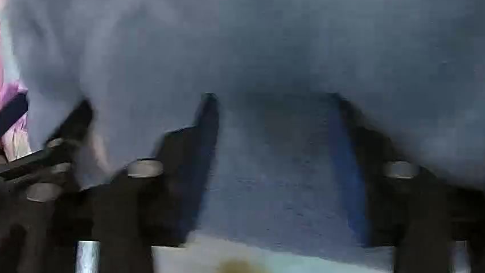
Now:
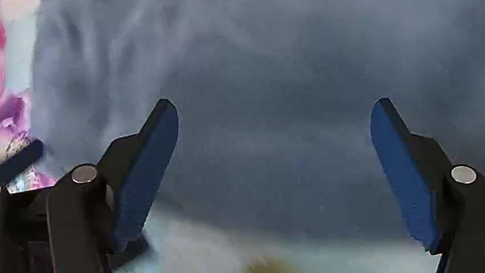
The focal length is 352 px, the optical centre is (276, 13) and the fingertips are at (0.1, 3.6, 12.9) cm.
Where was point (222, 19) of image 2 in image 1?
out of view
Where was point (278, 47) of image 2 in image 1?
[212, 17]
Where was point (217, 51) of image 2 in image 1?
[149, 30]
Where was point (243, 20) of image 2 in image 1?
out of view
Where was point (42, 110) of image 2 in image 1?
[32, 102]
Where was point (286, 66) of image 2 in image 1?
[222, 41]
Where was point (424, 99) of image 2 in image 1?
[407, 74]
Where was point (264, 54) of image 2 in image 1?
[198, 29]
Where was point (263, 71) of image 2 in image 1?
[198, 49]
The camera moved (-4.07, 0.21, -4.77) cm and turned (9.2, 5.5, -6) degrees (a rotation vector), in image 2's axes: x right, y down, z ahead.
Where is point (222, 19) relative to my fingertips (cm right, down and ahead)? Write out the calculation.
Match in image 1: out of view, so can't triangulate
Depth ≈ 19.7 cm
Right of the camera = (x - centre x) × depth / focal length = (222 - 276) × 19.7 / 352 = -3.0 cm
Down from the camera = (y - centre y) × depth / focal length = (19 - 13) × 19.7 / 352 = 0.3 cm
Offset = (right, down, depth) - fingertips = (-3.0, 0.3, 19.7) - (0.1, 3.6, 12.9) = (-3.1, -3.3, 6.8) cm
Between the fingers? no
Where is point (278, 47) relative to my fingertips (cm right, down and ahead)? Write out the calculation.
Match in image 1: (212, 17)
Lens distortion: small
Corrected for the turn = (212, 17) rotated by (-9.2, -5.5, 6) degrees = (172, 66)
Parallax in x = 172 - 278 = -106 px
Pixels from centre = 172 - 276 = -104 px
Depth = (focal length × move right - pixels from centre × move ahead) / parallax = (352 × (-4.07) - (-104) × (-4.77)) / (-106) = (-1432.64 - 496.08) / (-106) = -1928.72 / (-106) = 18.2 cm
Right of the camera = (x - centre x) × depth / focal length = (278 - 276) × 18.2 / 352 = 0.1 cm
Down from the camera = (y - centre y) × depth / focal length = (47 - 13) × 18.2 / 352 = 1.8 cm
Offset = (right, down, depth) - fingertips = (0.1, 1.8, 18.2) - (0.1, 3.6, 12.9) = (0.0, -1.8, 5.3) cm
Between the fingers? no
